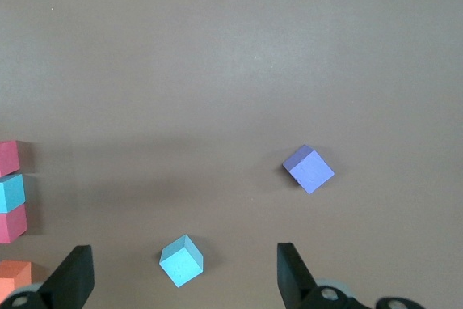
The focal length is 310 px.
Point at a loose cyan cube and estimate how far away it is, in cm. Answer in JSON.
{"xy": [182, 259], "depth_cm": 59.3}
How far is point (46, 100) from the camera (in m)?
0.603
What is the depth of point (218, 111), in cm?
60.2
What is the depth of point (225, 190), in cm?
62.5
